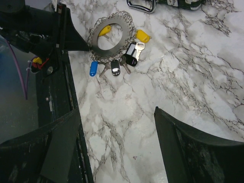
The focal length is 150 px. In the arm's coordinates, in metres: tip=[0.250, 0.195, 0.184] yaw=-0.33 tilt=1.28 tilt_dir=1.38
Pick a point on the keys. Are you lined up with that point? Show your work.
Keys: pixel (115, 67)
Where the gripper would land if lowered straight down: (156, 131)
Offset right in the picture ≈ -0.088 m
Offset up in the picture ≈ 0.165 m
Picture right, in the arm's axes = (cos(yaw), sin(yaw)) = (cos(-0.33), sin(-0.33)) = (0.946, -0.324)
Picture up, in the arm's axes = (-sin(yaw), cos(yaw)) = (0.324, 0.946)
Move = offset right × picture right + offset up × picture up = -0.088 × (0.946, -0.324) + 0.165 × (0.324, 0.946) = (-0.030, 0.185) m
Goal = tip + move = (0.250, 0.195) + (-0.030, 0.185) = (0.220, 0.380) m
Length of the move = √((-0.030)² + 0.185²) = 0.187 m
Lined up (within 0.02 m)? 0.187 ≥ 0.02, so no
